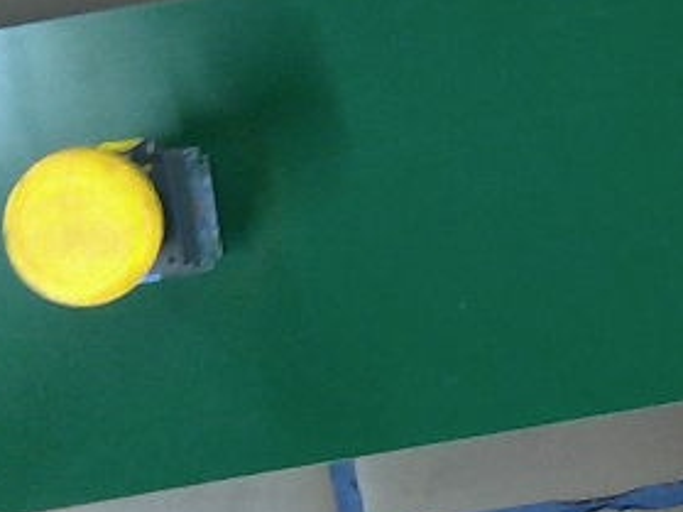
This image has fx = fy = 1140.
What is the distance between the surface at <123, 224> and the surface at <74, 64>, measured point to point?
Options: 7.4 centimetres | 4.2 centimetres | 22.5 centimetres | 12.9 centimetres
Answer: 7.4 centimetres
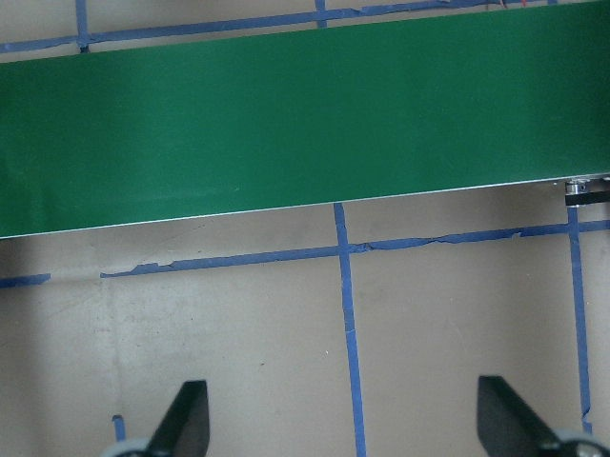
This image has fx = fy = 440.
What is the distance between the surface at <46, 243> and the surface at <381, 441>, measured point to point?
Options: 21.3 centimetres | 40.2 centimetres
Answer: 40.2 centimetres
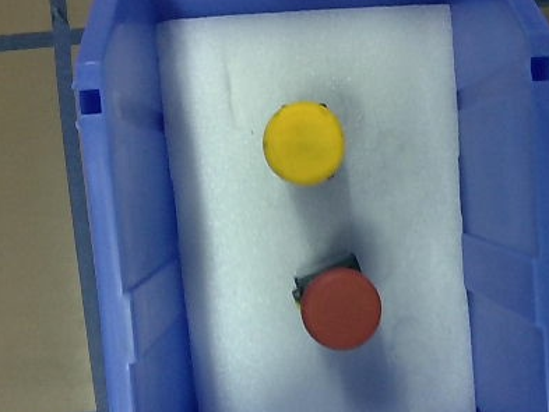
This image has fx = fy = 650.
What is the distance between the surface at <545, 405> and the surface at <187, 159>, measured point to point?
Options: 5.9 centimetres | 23.0 centimetres | 3.0 centimetres | 11.7 centimetres
Answer: 23.0 centimetres
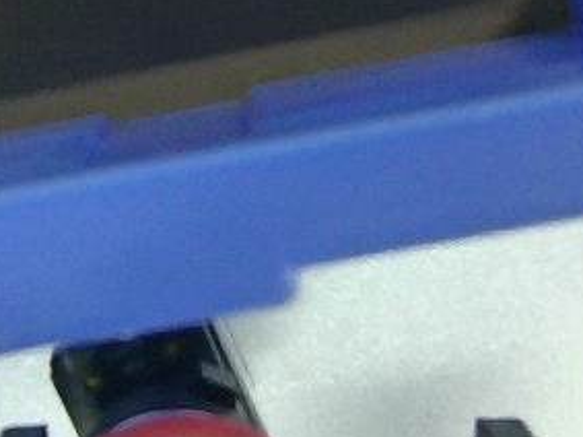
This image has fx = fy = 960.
What is the distance between the surface at <167, 301> and the surface at <252, 46>, measured point to point?
Options: 8.6 centimetres | 5.3 centimetres | 13.9 centimetres | 3.3 centimetres
Answer: 13.9 centimetres
